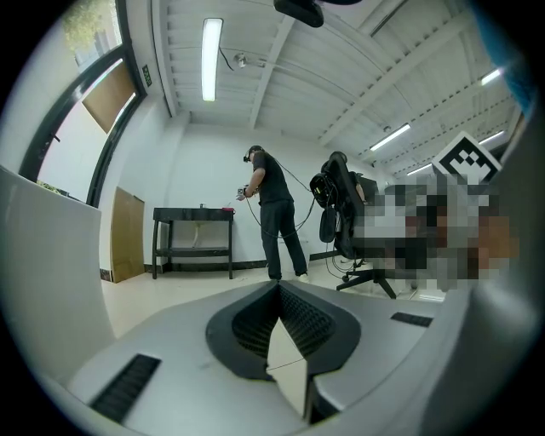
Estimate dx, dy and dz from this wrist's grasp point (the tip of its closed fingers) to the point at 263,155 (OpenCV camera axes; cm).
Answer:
(-10.8, -65.9, 110.9)

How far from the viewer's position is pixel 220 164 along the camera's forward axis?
2.009 metres

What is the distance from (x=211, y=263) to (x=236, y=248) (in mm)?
444

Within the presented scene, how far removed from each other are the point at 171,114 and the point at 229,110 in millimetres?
1108

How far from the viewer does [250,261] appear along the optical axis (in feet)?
6.364

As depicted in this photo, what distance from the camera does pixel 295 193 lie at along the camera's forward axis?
2407mm

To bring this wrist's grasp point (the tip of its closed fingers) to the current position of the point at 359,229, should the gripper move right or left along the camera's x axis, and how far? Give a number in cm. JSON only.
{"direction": "right", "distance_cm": 53.4}

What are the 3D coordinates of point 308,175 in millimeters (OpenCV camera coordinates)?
(740, -838, 2589)

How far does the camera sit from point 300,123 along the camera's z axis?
7.797 feet

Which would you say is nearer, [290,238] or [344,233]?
[344,233]

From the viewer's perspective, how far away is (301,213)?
2.390 m

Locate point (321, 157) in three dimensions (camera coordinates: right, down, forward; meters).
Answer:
(1.149, -1.383, 2.824)

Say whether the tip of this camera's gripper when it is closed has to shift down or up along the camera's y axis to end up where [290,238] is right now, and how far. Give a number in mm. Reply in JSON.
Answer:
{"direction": "down", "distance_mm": 179}

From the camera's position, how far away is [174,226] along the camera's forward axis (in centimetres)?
162.9

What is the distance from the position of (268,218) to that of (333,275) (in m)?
0.995

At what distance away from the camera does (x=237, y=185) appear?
2059 mm

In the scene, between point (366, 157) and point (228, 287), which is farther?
point (366, 157)

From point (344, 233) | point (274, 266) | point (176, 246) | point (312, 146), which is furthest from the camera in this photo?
point (312, 146)

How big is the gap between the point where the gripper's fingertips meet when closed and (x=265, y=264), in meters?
2.043

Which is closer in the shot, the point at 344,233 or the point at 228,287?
the point at 344,233

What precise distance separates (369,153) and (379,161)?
89.9 cm

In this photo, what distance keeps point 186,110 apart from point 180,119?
0.250m

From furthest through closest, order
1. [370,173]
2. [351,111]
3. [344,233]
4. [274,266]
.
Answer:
1. [370,173]
2. [351,111]
3. [274,266]
4. [344,233]

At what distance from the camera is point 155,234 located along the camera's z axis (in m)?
1.180

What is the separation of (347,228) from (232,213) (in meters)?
1.232

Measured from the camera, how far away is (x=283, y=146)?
2492 mm

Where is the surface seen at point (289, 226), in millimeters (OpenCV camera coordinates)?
(162, 113, 1253)
